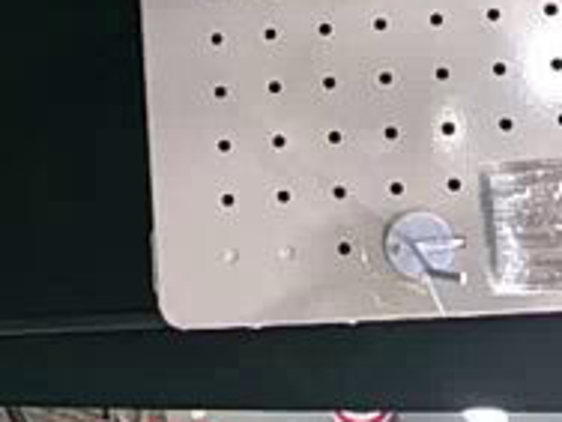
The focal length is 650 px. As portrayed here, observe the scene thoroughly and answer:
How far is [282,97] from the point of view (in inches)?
13.98

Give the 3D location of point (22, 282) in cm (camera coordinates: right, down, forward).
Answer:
(-16.3, 4.6, 39.6)

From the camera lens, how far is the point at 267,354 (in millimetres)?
403

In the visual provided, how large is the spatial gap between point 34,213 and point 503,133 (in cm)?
27.6

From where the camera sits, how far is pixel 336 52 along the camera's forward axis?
0.357m

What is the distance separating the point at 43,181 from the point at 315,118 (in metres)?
0.176

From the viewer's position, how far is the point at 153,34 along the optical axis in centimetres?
35.0

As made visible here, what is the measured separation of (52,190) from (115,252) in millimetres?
57

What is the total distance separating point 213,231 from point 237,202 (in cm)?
2.1

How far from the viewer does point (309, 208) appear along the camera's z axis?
35.6cm

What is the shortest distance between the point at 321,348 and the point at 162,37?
0.205m

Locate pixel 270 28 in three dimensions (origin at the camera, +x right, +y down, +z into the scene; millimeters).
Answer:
(-6, -100, 355)

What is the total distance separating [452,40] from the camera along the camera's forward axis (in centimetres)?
36.2

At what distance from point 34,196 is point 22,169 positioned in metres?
0.019

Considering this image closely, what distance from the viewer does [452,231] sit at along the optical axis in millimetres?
361

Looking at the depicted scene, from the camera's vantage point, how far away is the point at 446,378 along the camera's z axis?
1.331 ft

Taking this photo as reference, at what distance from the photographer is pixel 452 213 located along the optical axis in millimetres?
362

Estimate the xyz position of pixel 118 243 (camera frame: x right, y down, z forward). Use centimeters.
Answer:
(-10.1, 2.1, 39.6)
